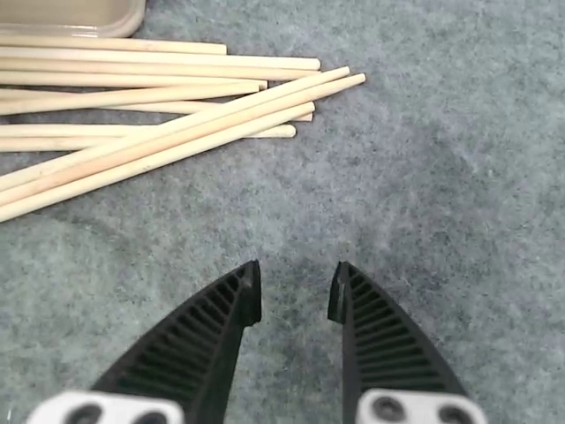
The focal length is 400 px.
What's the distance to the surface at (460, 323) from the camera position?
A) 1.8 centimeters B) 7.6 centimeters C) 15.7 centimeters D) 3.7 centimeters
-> C)
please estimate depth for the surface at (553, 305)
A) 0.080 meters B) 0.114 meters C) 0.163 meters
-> C)
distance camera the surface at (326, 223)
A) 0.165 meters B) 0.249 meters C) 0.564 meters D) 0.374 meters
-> A)
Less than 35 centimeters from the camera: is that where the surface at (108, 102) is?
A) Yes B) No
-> A)
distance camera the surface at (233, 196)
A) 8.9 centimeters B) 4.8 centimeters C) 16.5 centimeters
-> C)
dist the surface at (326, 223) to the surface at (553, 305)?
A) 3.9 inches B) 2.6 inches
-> A)
